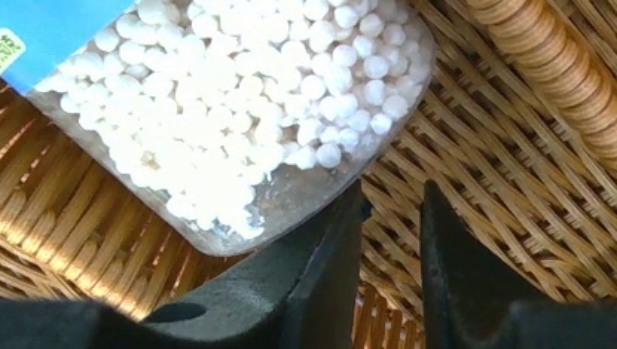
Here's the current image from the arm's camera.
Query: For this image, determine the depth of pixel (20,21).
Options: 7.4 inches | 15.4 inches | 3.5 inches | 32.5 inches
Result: 3.5 inches
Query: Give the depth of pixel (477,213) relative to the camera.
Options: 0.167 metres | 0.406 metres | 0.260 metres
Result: 0.167 metres
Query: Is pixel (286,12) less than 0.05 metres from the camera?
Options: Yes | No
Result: No
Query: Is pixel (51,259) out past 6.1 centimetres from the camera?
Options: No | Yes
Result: Yes
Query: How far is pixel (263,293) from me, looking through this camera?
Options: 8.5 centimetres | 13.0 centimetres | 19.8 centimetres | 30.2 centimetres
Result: 8.5 centimetres
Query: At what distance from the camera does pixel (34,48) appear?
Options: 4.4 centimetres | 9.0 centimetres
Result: 9.0 centimetres
